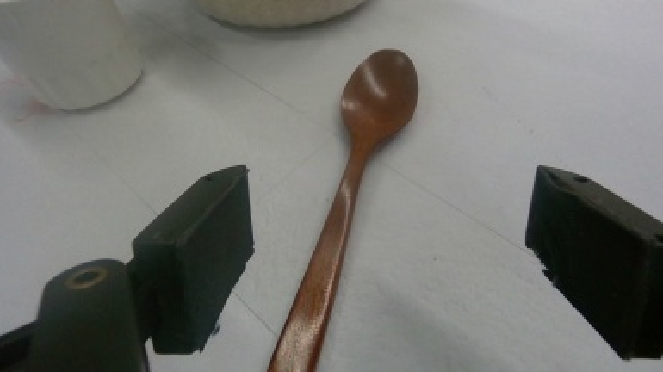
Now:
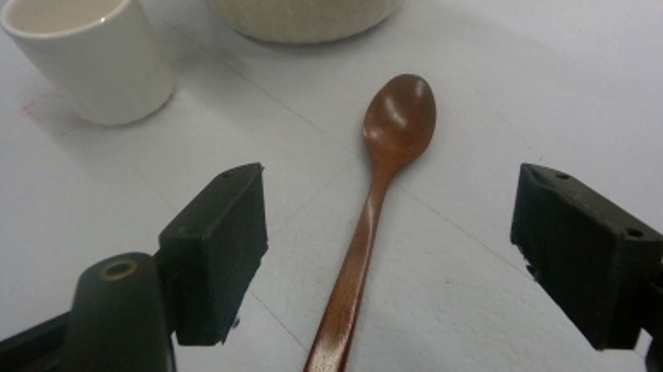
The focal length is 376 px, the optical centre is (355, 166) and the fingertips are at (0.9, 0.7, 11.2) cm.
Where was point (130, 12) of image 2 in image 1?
out of view
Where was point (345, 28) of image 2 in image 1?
[322, 8]
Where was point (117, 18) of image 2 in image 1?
out of view
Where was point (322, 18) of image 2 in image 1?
out of view
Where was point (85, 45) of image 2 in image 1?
[35, 14]
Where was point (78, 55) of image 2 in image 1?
[27, 26]
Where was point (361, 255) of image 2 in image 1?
[338, 234]
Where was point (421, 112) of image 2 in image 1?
[402, 85]
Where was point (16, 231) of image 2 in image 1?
out of view
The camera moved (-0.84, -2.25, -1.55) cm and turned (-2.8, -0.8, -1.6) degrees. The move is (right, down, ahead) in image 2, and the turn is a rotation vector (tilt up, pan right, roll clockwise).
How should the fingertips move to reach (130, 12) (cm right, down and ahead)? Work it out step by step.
In image 1: out of view, so can't triangulate
Estimated depth ≈ 19.7 cm
Right of the camera ≈ -12.0 cm
Down from the camera ≈ -8.1 cm
Offset = (right, down, depth) - fingertips = (-12.0, -8.1, 19.7) - (0.9, 0.7, 11.2) = (-12.9, -8.8, 8.5) cm
Would closing now pinch that exact spot? no
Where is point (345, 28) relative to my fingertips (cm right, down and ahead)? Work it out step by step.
In image 1: (322, 8)
Lens distortion: small
Without the rotation = (322, 8) rotated by (2.8, 0.8, 1.6) degrees = (331, -15)
Shift in y = -15 - 28 = -43 px
Pixels from centre = -15 - 166 = -181 px
Depth = (focal length × move down - pixels from centre × move ahead) / shift = (376 × (-2.25) - (-181) × (-1.55)) / (-43) = (-846 - 280.55) / (-43) = -1126.55 / (-43) = 26.2 cm
Right of the camera = (x - centre x) × depth / focal length = (345 - 355) × 26.2 / 376 = -0.7 cm
Down from the camera = (y - centre y) × depth / focal length = (28 - 166) × 26.2 / 376 = -9.6 cm
Offset = (right, down, depth) - fingertips = (-0.7, -9.6, 26.2) - (0.9, 0.7, 11.2) = (-1.6, -10.3, 15.0) cm
Would closing now pinch that exact spot? no
